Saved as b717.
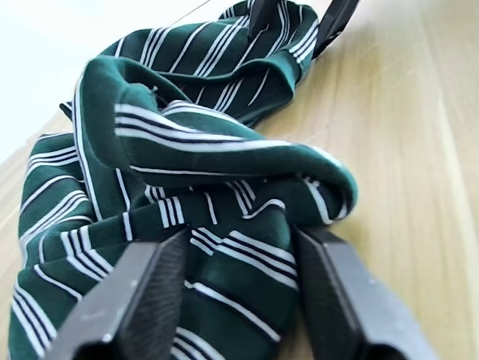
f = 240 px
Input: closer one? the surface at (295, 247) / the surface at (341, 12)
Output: the surface at (295, 247)
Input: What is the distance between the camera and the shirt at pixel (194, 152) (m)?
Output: 0.100 m
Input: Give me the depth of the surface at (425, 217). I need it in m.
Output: 0.093 m
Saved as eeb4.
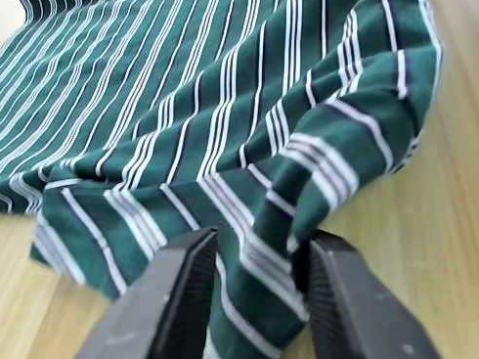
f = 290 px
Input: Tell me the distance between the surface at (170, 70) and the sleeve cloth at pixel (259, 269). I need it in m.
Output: 0.168 m
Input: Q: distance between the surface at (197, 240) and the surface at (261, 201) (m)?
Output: 0.037 m
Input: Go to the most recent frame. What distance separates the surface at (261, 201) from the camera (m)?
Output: 0.110 m
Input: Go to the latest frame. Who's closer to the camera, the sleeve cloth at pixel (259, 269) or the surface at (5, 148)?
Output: the sleeve cloth at pixel (259, 269)
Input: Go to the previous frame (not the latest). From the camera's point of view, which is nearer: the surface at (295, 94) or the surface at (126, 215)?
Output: the surface at (126, 215)
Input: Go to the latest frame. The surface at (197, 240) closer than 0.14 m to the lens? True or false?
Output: true
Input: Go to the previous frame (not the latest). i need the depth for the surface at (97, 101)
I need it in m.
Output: 0.114 m
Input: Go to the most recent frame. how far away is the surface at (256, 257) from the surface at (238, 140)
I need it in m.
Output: 0.074 m
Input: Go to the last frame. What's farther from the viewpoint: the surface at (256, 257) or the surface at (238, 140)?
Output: the surface at (238, 140)
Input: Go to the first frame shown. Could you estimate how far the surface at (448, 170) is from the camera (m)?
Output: 0.101 m
